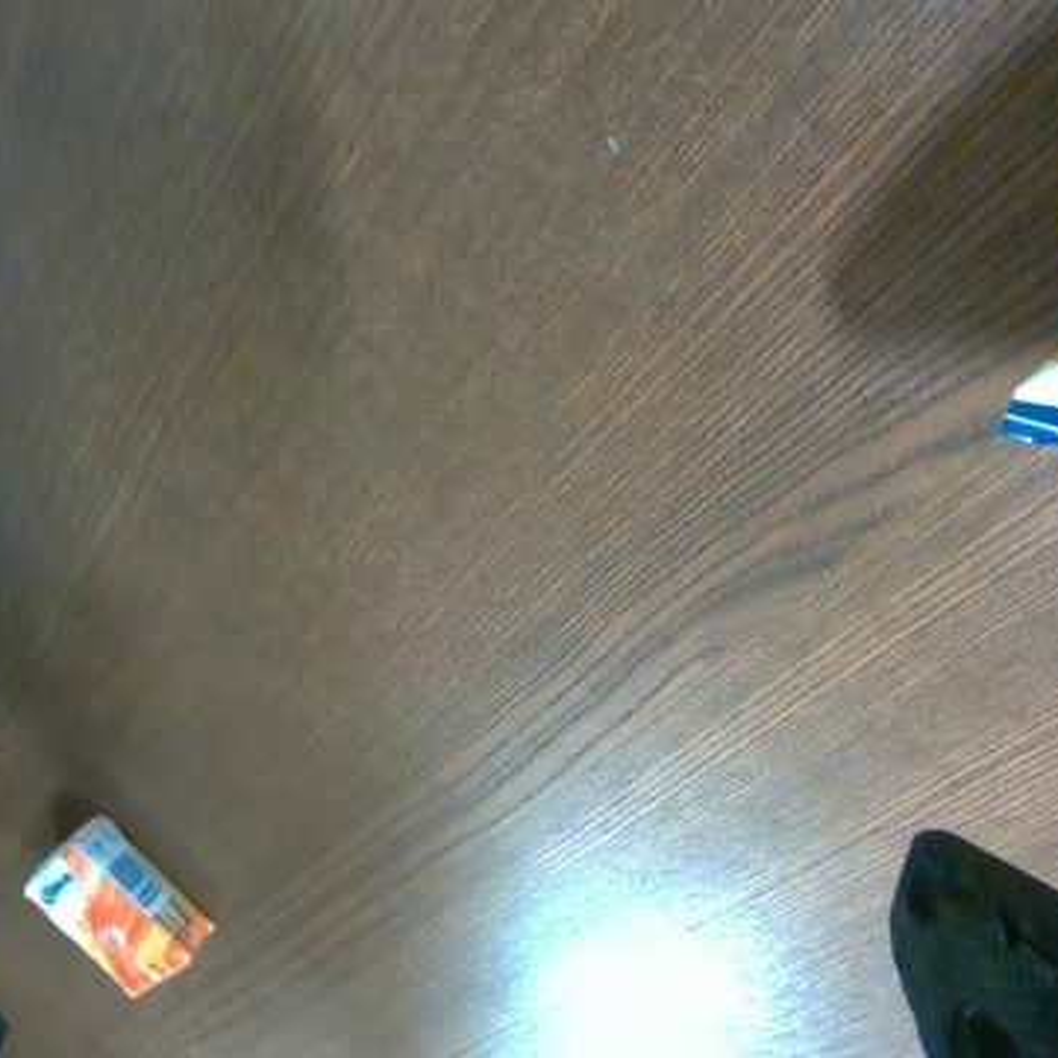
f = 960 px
What's the biggest dimension of the pack, in centimetres? Roughly is fine. Answer: Approximately 8 centimetres
I need the width of the pack. (in centimetres) Roughly is fine. Answer: Approximately 5 centimetres
